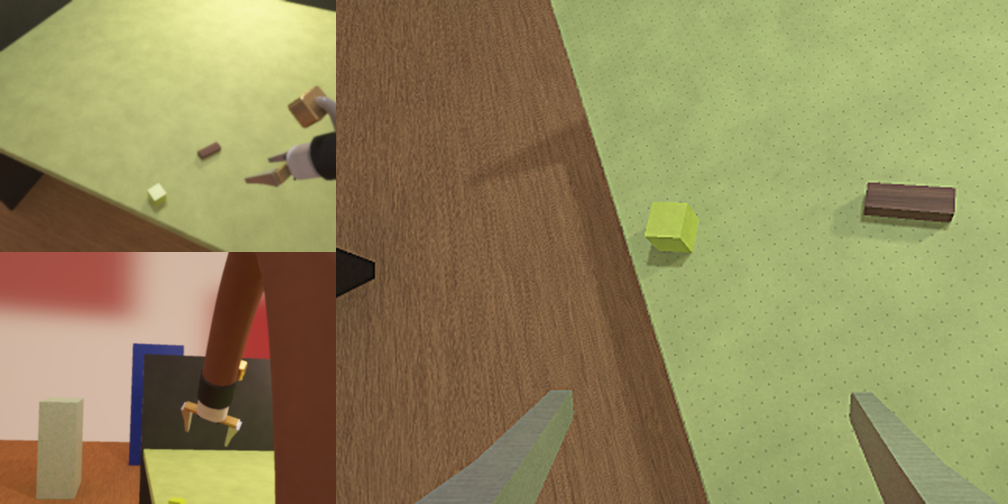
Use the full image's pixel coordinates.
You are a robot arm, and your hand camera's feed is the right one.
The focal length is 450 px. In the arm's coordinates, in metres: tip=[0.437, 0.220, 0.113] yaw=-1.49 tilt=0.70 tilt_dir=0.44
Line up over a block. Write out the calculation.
Block: pixel (672, 226)
Going straight down, the gripper lands at: (796, 427)
Gap right in the image ≈ -0.081 m
Gap up in the image ≈ 0.138 m
Image right, in the arm's axes = (cos(yaw), sin(yaw)) = (cos(-1.49), sin(-1.49)) = (0.081, -0.997)
Image up, in the arm's axes = (-sin(yaw), cos(yaw)) = (0.997, 0.081)
Move = gap right × image right + gap up × image up = -0.081 × (0.081, -0.997) + 0.138 × (0.997, 0.081) = (0.131, 0.092) m
Target = tip + move = (0.437, 0.220) + (0.131, 0.092) = (0.568, 0.312) m
Distance to move = √(0.131² + 0.092²) = 0.160 m
Lined up already (within 0.02 m)? 0.160 ≥ 0.02, so no
